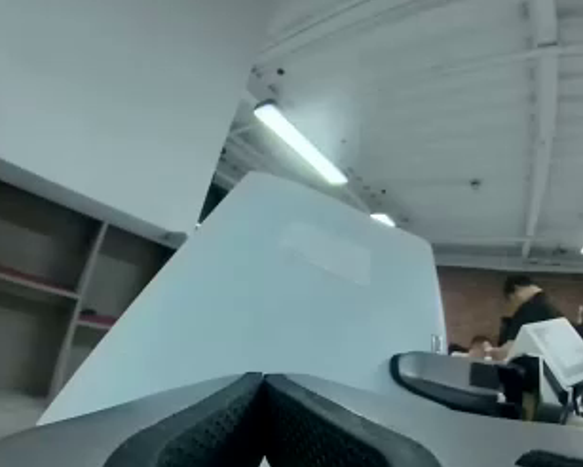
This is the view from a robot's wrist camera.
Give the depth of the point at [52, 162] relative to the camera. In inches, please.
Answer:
around 24.9 inches
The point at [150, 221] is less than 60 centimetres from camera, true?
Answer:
no
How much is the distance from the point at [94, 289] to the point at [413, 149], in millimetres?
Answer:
around 2828 millimetres
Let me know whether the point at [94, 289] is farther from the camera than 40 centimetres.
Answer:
yes
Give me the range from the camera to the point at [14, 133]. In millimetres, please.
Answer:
around 492 millimetres
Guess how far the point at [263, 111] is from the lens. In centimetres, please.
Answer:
around 193.1 centimetres
